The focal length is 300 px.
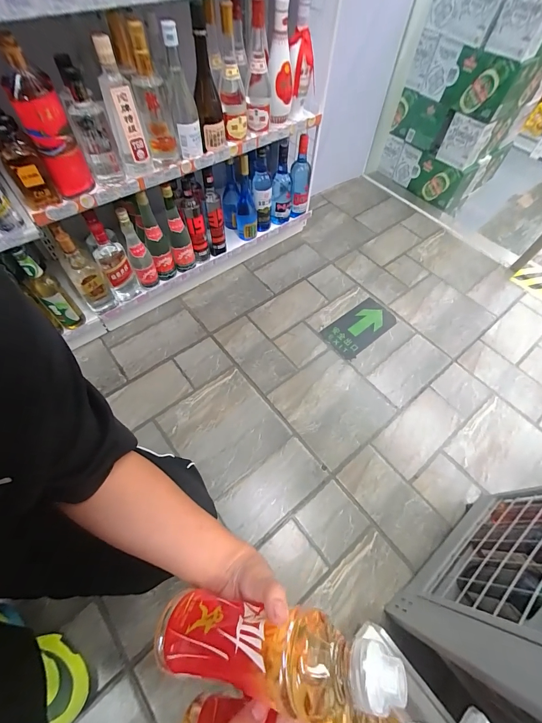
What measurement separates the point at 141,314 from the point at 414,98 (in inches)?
59.01

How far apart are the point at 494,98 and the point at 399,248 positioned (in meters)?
0.62

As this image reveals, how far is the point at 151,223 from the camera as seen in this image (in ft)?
3.06

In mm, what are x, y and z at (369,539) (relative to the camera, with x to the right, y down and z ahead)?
(247, 448, 764)

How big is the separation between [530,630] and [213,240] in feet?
3.79

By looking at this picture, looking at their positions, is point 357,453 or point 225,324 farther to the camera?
point 225,324

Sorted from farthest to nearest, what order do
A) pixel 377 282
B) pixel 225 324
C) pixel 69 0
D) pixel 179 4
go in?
1. pixel 377 282
2. pixel 225 324
3. pixel 179 4
4. pixel 69 0

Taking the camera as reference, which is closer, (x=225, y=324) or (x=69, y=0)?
(x=69, y=0)

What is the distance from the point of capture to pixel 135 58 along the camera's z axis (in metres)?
0.65

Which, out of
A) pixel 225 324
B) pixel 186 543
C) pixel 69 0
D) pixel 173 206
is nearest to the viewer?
pixel 186 543

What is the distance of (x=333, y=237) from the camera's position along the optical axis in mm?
1351

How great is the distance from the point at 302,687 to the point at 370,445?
0.70 meters

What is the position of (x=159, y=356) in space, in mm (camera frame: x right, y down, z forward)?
(-373, -16, 1017)

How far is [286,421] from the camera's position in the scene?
2.982 ft

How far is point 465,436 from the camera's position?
3.010 feet

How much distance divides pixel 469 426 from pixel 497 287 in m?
0.68

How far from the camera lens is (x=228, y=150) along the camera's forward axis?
2.832 ft

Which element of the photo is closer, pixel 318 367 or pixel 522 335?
pixel 318 367

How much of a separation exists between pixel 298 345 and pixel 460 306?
2.238ft

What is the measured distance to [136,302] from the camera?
3.348 ft

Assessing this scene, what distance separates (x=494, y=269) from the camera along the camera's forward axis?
1.30 metres

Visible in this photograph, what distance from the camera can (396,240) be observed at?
1.35 m

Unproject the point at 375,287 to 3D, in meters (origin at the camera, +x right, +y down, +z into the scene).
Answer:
(0.417, -0.296, 1.214)
